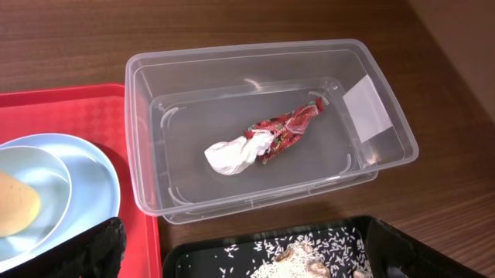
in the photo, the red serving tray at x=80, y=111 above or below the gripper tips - above
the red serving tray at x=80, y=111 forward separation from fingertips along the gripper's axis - 26.1 centimeters
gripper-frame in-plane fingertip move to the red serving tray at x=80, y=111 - 23.4 centimeters left, then 4.0 centimeters down
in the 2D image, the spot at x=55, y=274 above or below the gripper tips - below
